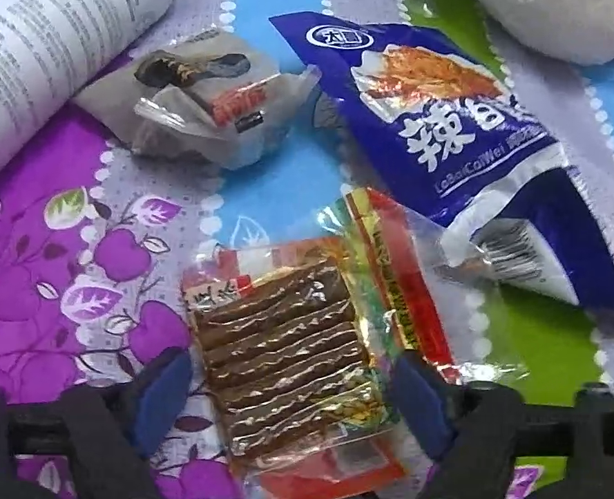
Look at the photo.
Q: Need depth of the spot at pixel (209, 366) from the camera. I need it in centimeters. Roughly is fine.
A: It's roughly 16cm from the lens.
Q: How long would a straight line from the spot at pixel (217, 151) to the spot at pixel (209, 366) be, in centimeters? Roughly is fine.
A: About 7cm.
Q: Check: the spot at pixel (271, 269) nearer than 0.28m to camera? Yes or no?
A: Yes.
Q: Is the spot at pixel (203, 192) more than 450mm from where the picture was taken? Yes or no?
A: No.
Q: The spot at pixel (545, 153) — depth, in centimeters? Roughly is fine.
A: It's 18cm away.
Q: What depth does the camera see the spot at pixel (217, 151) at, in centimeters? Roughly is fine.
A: Roughly 17cm.
